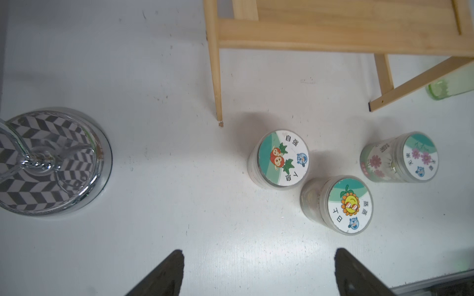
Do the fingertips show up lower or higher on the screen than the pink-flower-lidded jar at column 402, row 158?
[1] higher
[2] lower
2
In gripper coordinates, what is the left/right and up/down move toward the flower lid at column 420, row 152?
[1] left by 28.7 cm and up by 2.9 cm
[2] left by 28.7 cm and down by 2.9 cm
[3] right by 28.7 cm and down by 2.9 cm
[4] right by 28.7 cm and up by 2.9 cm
3
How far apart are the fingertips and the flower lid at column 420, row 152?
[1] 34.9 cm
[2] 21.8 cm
1
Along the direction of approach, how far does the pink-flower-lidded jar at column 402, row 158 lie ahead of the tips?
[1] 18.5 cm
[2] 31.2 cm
1
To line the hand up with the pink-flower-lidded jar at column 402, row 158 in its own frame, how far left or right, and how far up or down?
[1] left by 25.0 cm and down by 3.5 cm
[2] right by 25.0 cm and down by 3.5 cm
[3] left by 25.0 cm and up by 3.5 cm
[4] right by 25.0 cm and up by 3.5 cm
2
